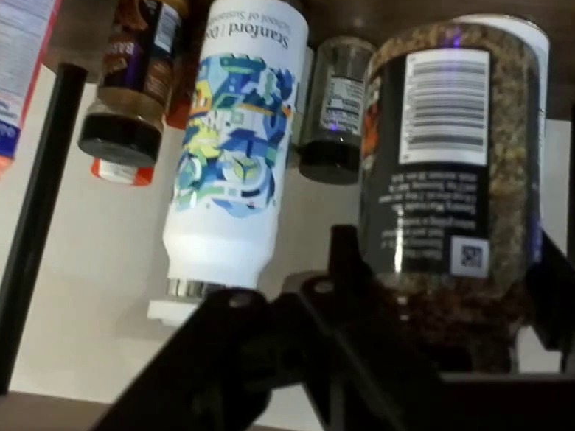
- Where along the depth axis is the point at (211, 50), counting from the camera? [centimeters]
- 39.1 cm
- Range to the black label located at (441, 135)? [centimeters]
- 13.6 cm
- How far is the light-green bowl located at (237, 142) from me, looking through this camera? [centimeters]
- light-green bowl not found
